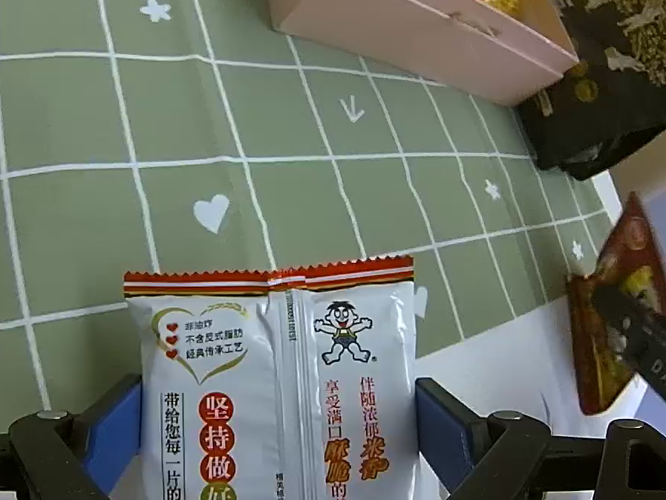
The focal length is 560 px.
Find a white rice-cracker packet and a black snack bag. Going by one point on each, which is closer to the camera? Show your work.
White rice-cracker packet: at (275, 381), depth ≈ 13.4 cm
Black snack bag: at (651, 66), depth ≈ 29.8 cm
Depths: 13.4 < 29.8
Answer: white rice-cracker packet
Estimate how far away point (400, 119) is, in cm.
29.2
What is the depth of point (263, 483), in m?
0.127
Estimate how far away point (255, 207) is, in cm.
22.4
